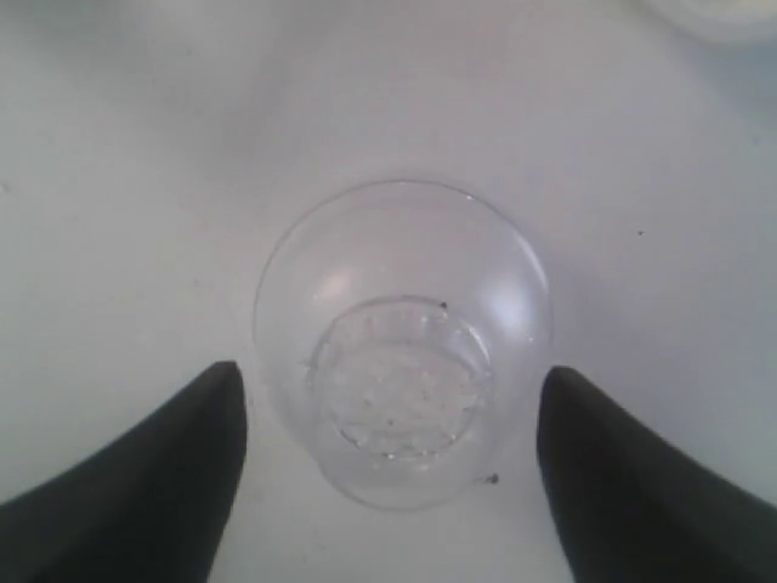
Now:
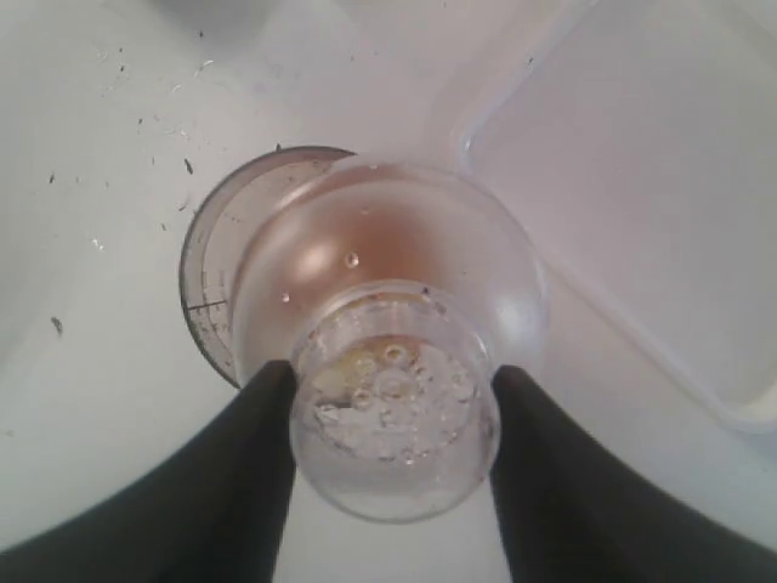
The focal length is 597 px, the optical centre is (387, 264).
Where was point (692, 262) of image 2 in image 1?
out of view
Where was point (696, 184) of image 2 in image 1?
out of view
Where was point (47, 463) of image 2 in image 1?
out of view
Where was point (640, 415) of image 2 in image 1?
[486, 21]
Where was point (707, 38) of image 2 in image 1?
out of view
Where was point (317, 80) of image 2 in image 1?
out of view
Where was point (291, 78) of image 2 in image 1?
out of view
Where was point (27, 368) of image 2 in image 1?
out of view
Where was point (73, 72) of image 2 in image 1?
out of view
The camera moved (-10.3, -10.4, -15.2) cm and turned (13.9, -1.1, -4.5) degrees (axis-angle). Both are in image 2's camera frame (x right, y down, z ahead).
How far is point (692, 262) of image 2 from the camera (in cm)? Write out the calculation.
Same point in image 1: out of view, so can't triangulate
Depth by eye ≈ 32.5 cm
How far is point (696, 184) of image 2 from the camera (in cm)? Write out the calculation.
Same point in image 1: out of view, so can't triangulate
Depth by eye ≈ 32.6 cm
